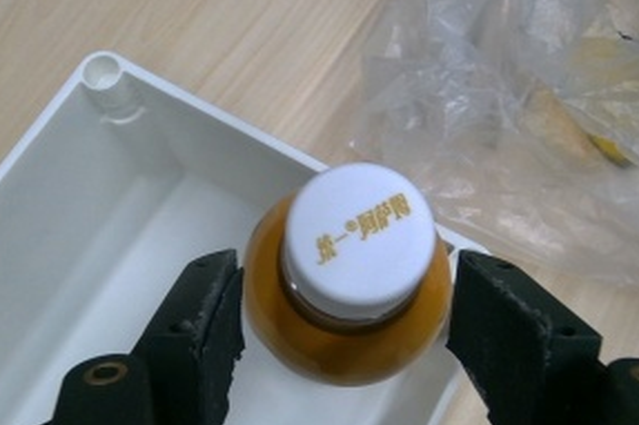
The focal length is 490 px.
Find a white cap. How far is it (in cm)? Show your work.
Position in the image: (359, 248)
Opposite edges: (333, 314), (382, 168)
Apparent span = √((382 − 333)² + (314 − 168)²) = 154 px
Physical span ≈ 2.6 cm
Depth = focal length × physical span ÷ apparent span = 490 × 2.6 ÷ 154 = 8.3 cm
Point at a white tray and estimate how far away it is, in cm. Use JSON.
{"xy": [136, 185], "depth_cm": 27.2}
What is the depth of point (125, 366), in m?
0.069
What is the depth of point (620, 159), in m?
0.265
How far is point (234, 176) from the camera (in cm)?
24.5
